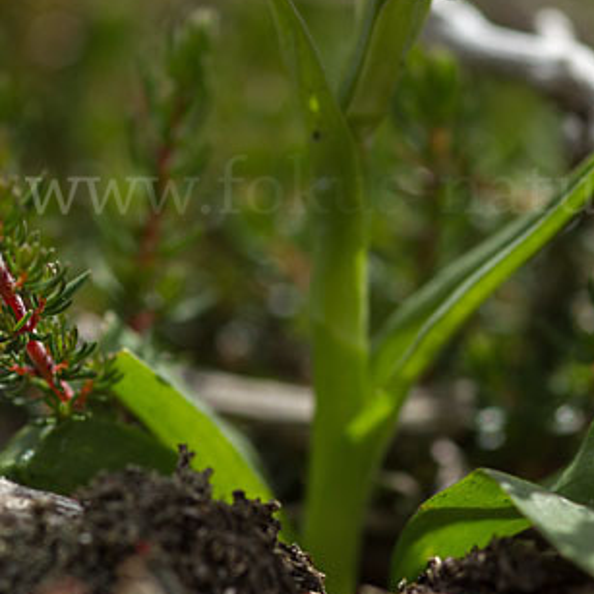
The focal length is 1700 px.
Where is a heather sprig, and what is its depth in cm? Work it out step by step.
Location: (163, 173)
Endpoints: (136, 327), (198, 10)
Size in the image = √((198 − 136)² + (327 − 10)²) = 323 px
True size ≈ 5.2 cm
Depth = focal length × true size / size in the image = 1700 × 5.2 / 323 = 27.4 cm
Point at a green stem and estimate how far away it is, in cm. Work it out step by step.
Location: (335, 411)
Endpoints: (331, 225), (335, 593)
Size in the image = √((335 − 331)² + (593 − 225)²) = 368 px
True size ≈ 5.2 cm
Depth = focal length × true size / size in the image = 1700 × 5.2 / 368 = 24.0 cm
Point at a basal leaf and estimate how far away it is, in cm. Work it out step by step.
Location: (188, 426)
Endpoints: (117, 362), (269, 500)
Size in the image = √((269 − 117)² + (500 − 362)²) = 205 px
True size ≈ 2.8 cm
Depth = focal length × true size / size in the image = 1700 × 2.8 / 205 = 23.2 cm
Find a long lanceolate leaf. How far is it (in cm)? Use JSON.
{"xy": [327, 281], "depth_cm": 23.9}
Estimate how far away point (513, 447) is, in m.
0.27
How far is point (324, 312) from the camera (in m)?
0.24
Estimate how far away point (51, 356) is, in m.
0.21
